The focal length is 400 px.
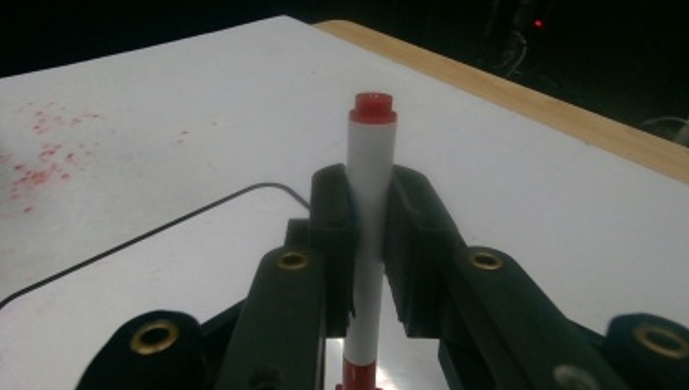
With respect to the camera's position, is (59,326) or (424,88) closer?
(59,326)

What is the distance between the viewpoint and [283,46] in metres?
0.436

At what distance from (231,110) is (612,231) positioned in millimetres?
278

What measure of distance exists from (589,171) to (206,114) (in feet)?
0.947

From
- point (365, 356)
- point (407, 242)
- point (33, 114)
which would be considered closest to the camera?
point (407, 242)

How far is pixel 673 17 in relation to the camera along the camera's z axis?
1.215 meters

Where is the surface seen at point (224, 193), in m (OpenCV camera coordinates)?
(-0.074, -0.001, 0.244)

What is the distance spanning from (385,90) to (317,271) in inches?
12.45

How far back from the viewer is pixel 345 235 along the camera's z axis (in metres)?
0.079

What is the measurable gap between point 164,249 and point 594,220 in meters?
0.246

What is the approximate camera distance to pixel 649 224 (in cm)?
24.1

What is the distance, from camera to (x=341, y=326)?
0.267 feet

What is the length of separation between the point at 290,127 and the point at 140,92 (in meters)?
0.148

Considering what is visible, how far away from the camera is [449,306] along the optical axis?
73 mm

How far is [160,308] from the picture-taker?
182mm

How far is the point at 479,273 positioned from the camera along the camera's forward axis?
0.223ft

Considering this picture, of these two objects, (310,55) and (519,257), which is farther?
(310,55)

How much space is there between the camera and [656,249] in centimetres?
22.6

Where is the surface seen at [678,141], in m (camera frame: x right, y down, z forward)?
(1.046, -0.167, 1.267)

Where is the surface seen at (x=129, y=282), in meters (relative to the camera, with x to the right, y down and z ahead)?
(-0.103, 0.042, 0.188)

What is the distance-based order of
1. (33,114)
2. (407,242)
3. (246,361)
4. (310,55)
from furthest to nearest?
(310,55) > (33,114) > (407,242) > (246,361)

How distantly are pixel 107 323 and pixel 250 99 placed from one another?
218 millimetres
